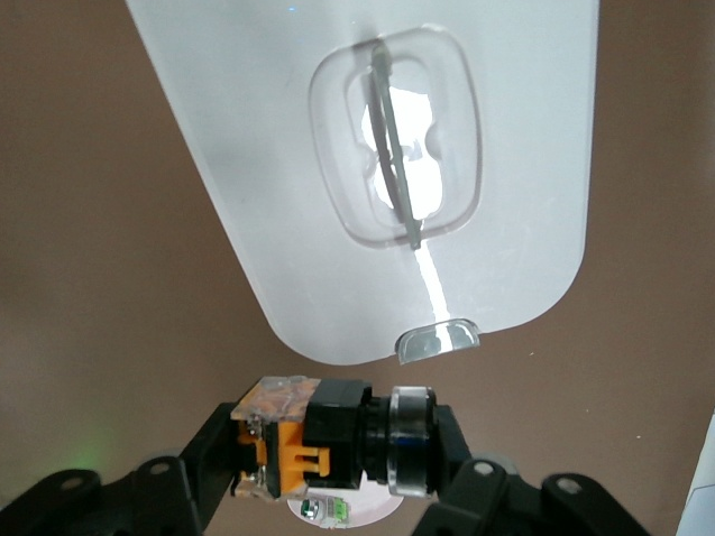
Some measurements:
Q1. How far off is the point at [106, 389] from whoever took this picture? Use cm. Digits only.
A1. 53.6

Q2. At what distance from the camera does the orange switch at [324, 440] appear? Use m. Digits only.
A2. 0.128

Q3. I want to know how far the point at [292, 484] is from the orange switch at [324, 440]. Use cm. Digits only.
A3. 1.8

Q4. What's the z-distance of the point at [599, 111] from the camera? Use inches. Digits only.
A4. 16.2

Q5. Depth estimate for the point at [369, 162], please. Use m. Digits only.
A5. 0.262

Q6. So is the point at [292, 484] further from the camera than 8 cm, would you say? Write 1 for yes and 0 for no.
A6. 1

